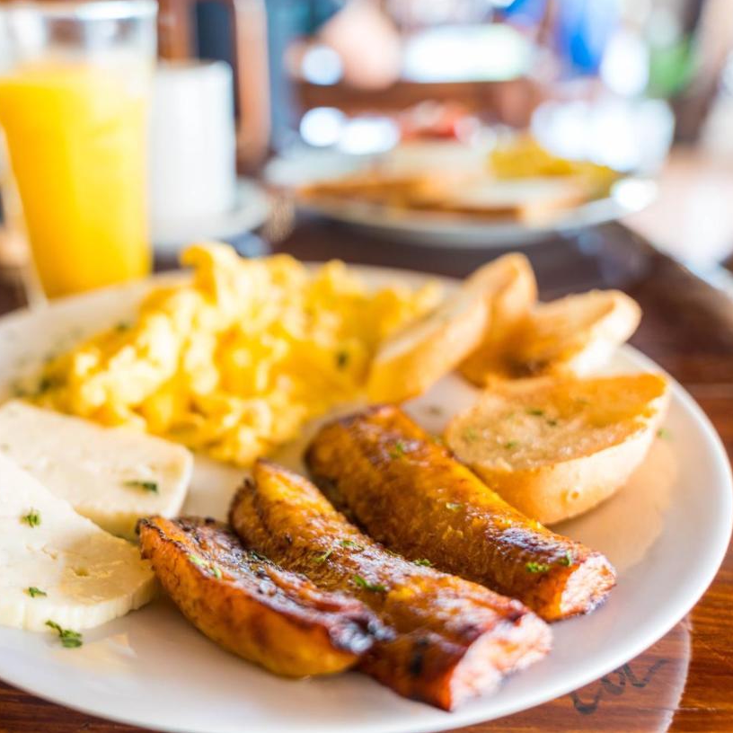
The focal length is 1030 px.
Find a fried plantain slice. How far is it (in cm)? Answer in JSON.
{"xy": [397, 590], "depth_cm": 28.0}
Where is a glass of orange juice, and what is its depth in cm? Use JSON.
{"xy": [72, 131], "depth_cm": 48.8}
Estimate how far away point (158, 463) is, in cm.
35.6
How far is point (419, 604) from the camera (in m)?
0.274
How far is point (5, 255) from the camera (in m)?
0.587
